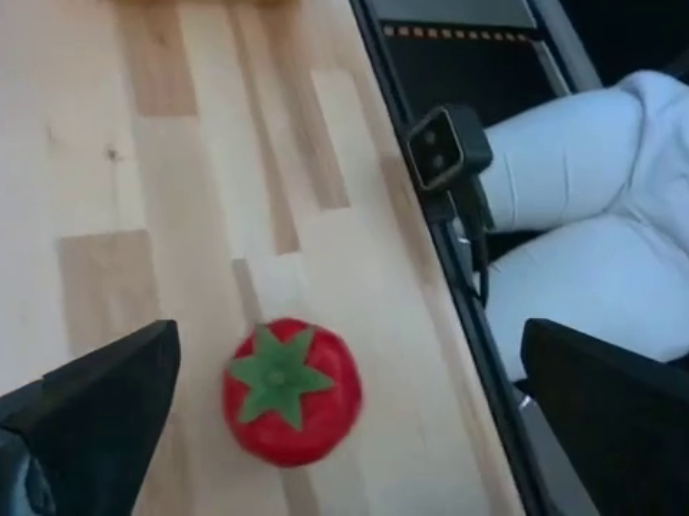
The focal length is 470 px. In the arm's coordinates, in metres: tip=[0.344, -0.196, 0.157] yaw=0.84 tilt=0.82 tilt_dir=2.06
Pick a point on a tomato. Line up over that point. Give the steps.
Tomato: at (290, 384)
Where the gripper would land: (251, 398)
Offset right in the image: about 0.016 m
Offset up in the image: about 0.006 m
Image right, in the arm's axes = (cos(yaw), sin(yaw)) = (cos(0.84), sin(0.84)) = (0.667, 0.745)
Image up, in the arm's axes = (-sin(yaw), cos(yaw)) = (-0.745, 0.667)
Move = offset right * image right + offset up * image up = 0.016 * (0.667, 0.745) + 0.006 * (-0.745, 0.667) = (0.006, 0.016) m
New position = tip + move = (0.344, -0.196) + (0.006, 0.016) = (0.350, -0.180) m
Distance to move = sqrt(0.006^2 + 0.016^2) = 0.017 m
Lined up already (within 0.02 m)? 0.017 < 0.02, so yes
